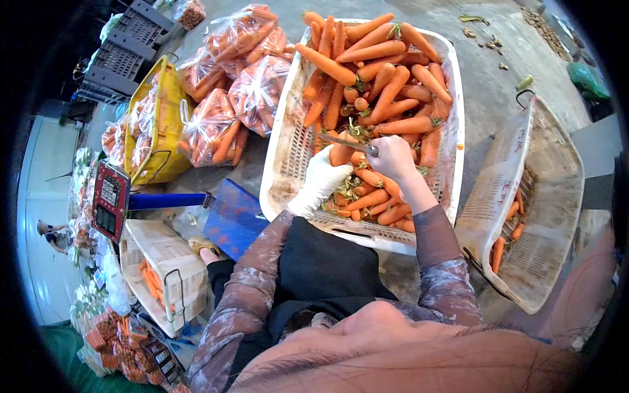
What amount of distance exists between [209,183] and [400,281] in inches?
39.79

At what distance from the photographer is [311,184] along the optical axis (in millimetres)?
388

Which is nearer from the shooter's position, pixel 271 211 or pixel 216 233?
pixel 271 211

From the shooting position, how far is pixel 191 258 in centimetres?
79.2

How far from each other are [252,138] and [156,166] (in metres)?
0.484

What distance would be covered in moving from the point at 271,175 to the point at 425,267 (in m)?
0.405

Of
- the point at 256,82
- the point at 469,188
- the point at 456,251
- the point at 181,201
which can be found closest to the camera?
the point at 456,251

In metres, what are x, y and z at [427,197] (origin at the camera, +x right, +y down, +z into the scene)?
(0.202, -0.011, 0.347)

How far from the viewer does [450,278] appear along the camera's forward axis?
27.8 centimetres

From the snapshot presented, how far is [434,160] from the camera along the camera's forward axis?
1.700ft

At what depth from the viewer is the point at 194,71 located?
67.4 centimetres

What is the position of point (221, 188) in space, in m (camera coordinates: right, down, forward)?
(-0.430, -0.061, 0.794)

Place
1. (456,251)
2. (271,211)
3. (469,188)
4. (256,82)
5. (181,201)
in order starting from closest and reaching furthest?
(456,251)
(271,211)
(256,82)
(469,188)
(181,201)

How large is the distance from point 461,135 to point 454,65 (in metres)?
0.222

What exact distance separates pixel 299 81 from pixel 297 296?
1.754 feet

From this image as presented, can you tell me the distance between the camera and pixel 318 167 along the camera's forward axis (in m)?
0.385

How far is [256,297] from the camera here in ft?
0.956

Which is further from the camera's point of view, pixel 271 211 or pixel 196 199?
pixel 196 199

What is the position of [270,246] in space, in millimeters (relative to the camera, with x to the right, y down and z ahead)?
(-92, 81, 356)

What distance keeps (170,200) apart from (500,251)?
1535mm

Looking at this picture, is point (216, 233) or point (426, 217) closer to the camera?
point (426, 217)

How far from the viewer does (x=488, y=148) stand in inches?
24.16

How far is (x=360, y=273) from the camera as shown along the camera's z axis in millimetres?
373
